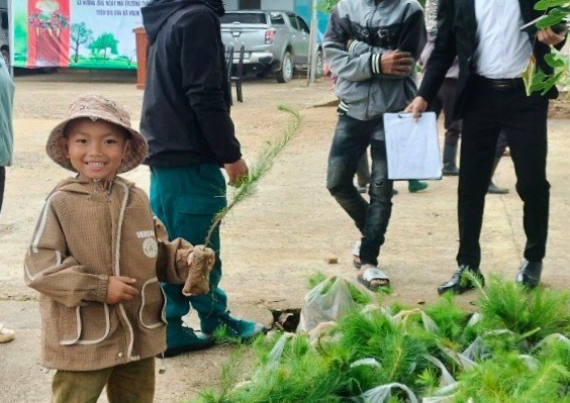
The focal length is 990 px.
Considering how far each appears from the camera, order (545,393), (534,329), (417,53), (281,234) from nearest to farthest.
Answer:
(545,393) → (534,329) → (417,53) → (281,234)

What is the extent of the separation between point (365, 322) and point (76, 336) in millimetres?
1087

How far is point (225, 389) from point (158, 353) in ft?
0.83

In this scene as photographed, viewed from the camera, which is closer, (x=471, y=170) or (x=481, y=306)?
(x=481, y=306)

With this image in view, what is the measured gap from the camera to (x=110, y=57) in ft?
74.9

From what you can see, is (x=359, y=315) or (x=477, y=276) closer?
(x=359, y=315)

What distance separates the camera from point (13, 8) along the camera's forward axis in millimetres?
23002

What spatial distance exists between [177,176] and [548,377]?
2.06 m

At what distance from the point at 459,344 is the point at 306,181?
5534 millimetres

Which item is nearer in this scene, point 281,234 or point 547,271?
point 547,271

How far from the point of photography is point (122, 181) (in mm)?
3183

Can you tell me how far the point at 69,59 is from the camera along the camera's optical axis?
75.7 ft

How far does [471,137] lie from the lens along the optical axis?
16.4ft

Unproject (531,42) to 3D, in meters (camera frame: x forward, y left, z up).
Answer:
(4.88, -1.23, 0.79)

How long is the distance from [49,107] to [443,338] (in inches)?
558

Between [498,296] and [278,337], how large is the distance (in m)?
0.87

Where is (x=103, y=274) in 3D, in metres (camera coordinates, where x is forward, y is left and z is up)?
(3.05, 0.55, -0.22)

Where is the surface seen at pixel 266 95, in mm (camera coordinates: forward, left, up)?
(19223, 353, 2047)

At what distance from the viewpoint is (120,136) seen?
3.15 metres

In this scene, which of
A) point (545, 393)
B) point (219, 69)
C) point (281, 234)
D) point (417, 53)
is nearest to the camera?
point (545, 393)

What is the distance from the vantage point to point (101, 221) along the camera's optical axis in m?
3.07

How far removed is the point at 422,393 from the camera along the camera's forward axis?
3343 millimetres

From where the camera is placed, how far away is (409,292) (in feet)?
17.6
